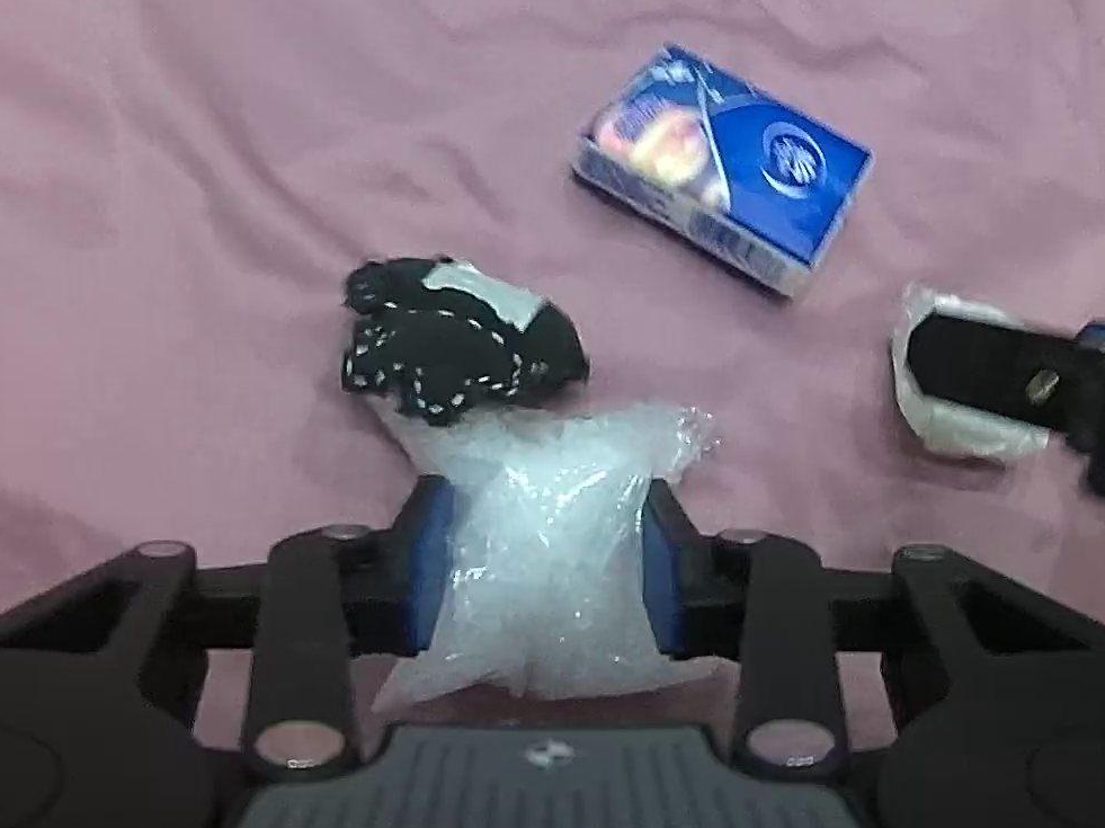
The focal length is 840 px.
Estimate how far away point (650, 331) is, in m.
0.214
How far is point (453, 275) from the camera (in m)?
0.183
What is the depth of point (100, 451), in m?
0.173
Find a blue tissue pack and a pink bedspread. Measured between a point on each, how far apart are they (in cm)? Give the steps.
Blue tissue pack: pixel (714, 159), depth ≈ 22.0 cm
Pink bedspread: pixel (170, 37), depth ≈ 23.2 cm
Gap in the image plane ≈ 16.7 cm
Depth gap = 23.2 - 22.0 = 1.2 cm
Total distance = √(gap in the image plane² + depth gap²) = √(16.7² + 1.2²) = 16.7 cm
